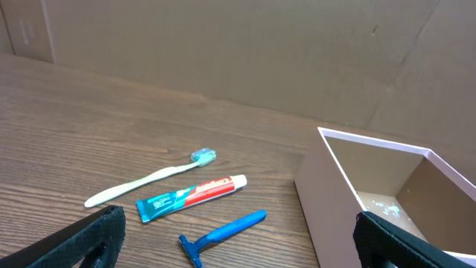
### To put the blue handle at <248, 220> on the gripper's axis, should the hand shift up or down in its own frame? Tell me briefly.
It's down.

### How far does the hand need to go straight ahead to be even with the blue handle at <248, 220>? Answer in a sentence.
Projected onto the approach axis, the distance from the fingertips to the blue handle at <248, 220> comes to 14.7 centimeters.

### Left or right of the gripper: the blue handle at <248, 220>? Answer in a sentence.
To line up with the blue handle at <248, 220>, the gripper must shift right.

